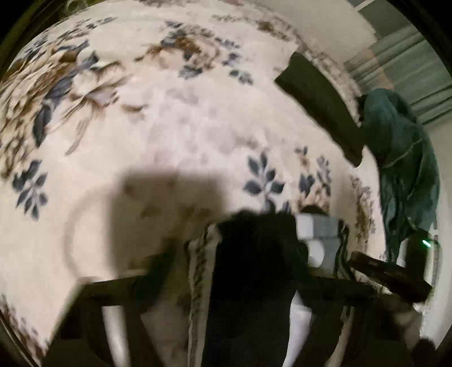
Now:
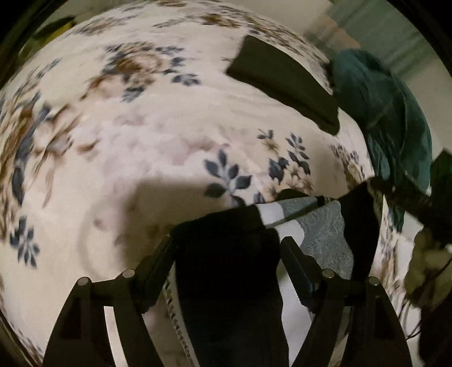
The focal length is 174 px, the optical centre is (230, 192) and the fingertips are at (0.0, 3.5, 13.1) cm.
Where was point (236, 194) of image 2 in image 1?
[270, 197]
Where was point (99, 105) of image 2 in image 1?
[154, 72]
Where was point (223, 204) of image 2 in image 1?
[257, 203]
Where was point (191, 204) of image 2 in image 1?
[229, 195]
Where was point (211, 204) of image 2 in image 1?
[247, 200]
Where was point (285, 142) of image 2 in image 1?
[315, 161]
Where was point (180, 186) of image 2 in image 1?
[221, 175]
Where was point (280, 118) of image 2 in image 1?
[314, 137]
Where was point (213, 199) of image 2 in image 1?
[249, 195]
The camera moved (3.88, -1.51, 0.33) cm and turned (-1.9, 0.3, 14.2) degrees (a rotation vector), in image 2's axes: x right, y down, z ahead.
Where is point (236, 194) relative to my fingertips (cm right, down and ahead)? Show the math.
Match in image 1: (270, 197)
Lens distortion: small
Corrected for the turn = (270, 197) rotated by (1.9, -0.3, -14.2) degrees = (268, 181)
Disparity in x = 268 - 236 = 32 px
Pixels from centre = 268 - 230 = 38 px
Depth = (focal length * move right - pixels from centre * move ahead) / disparity = (174 * 3.88 - 38 * 0.33) / 32 = (675.12 - 12.54) / 32 = 662.58 / 32 = 20.7 cm
Right of the camera = (x - centre x) * depth / focal length = (236 - 230) * 20.7 / 174 = 0.7 cm
Down from the camera = (y - centre y) * depth / focal length = (194 - 192) * 20.7 / 174 = 0.2 cm
From the fingertips = (right, down, depth) - fingertips = (0.7, 0.2, 20.7) - (0.0, 3.5, 13.1) = (0.7, -3.3, 7.6) cm
Between the fingers? no
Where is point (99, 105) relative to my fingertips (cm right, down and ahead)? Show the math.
Match in image 1: (154, 72)
Lens distortion: too large to triangulate
Estimated depth ~ 16.0 cm
Right of the camera ~ -17.3 cm
Down from the camera ~ -11.5 cm
From the fingertips = (right, down, depth) - fingertips = (-17.3, -11.5, 16.0) - (0.0, 3.5, 13.1) = (-17.3, -15.0, 2.9) cm
Between the fingers? no
